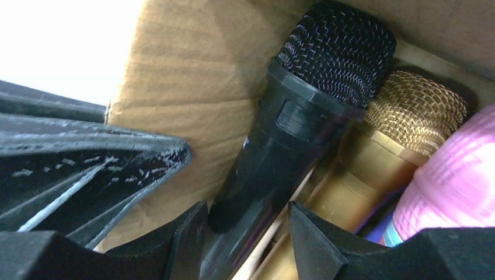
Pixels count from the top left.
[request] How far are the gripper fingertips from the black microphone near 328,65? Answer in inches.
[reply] About 3.5 in
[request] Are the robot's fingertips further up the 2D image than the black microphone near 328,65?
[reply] No
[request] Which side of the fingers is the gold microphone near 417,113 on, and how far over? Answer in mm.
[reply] 75 mm right
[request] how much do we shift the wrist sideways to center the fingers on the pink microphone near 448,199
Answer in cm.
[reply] 7.5 cm right
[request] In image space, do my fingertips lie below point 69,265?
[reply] No
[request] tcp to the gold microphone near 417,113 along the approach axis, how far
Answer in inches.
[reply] About 0.2 in
